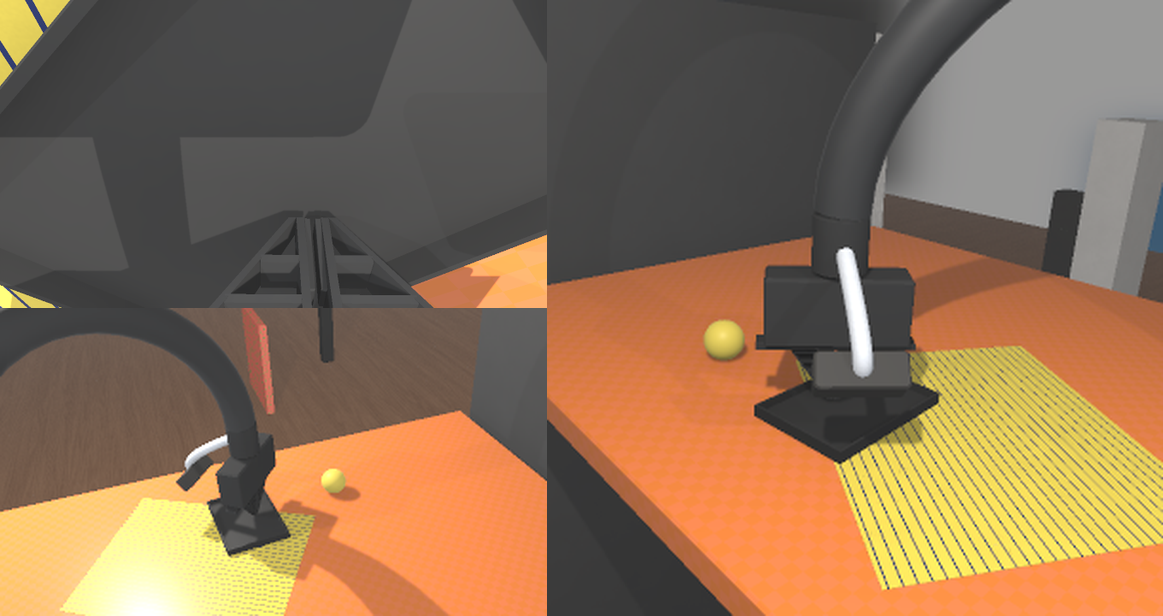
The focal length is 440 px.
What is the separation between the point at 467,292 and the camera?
0.14 m

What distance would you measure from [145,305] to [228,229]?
0.05m

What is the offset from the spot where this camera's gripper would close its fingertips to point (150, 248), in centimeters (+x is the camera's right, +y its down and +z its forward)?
(-4.0, 0.8, 1.3)

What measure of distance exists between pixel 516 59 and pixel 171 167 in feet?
0.22

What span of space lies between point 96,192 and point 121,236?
1.7 cm

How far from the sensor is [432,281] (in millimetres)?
132

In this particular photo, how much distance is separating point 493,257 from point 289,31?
0.306ft

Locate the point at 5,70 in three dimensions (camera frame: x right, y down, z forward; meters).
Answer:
(-0.047, -0.015, 0.078)

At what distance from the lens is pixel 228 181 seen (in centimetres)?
9.4

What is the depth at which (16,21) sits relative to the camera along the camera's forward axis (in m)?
0.07

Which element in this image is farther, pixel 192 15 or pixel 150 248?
pixel 150 248

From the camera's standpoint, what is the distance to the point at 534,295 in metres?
0.14

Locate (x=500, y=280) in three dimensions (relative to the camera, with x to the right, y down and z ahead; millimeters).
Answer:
(68, 38, 132)

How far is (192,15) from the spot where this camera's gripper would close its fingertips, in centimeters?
5.3

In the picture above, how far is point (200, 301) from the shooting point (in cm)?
13.2

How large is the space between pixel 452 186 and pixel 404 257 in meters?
0.03

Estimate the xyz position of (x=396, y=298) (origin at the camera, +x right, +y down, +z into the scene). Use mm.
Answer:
(22, 26, 79)

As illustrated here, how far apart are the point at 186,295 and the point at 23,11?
3.51 inches

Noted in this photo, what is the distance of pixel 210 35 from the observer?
70mm

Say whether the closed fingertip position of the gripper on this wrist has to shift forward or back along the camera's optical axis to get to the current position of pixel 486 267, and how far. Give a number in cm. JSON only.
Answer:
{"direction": "forward", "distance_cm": 2.8}

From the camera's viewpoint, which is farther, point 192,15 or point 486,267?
point 486,267

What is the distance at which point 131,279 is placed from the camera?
0.403 feet

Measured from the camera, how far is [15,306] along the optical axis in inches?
5.53
